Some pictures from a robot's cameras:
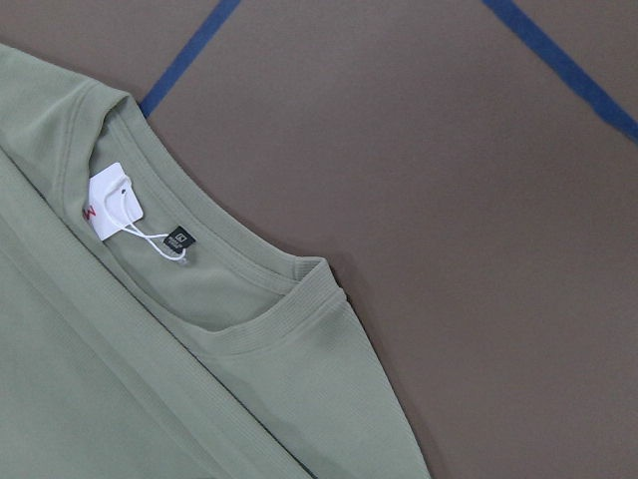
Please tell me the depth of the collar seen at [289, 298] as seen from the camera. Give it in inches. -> Looks like 10.9 inches.
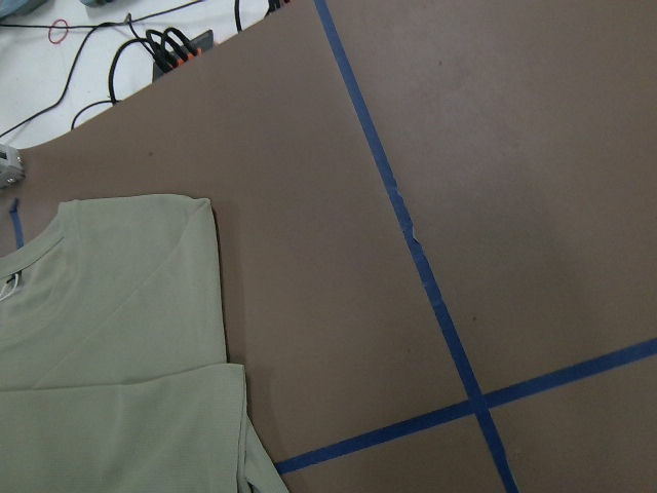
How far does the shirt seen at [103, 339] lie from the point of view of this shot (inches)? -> Around 18.0 inches.
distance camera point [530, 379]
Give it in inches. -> It's roughly 13.1 inches from the lens.
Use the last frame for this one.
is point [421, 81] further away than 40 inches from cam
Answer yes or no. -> No.
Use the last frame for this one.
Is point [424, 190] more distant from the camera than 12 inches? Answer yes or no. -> Yes.
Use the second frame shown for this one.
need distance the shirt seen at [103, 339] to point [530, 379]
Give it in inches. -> Somewhere around 15.0 inches.
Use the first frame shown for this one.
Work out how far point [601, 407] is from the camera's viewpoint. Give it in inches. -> Somewhere near 9.5 inches.
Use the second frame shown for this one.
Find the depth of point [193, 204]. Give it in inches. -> About 17.8 inches.
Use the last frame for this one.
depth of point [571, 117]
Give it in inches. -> About 14.1 inches.
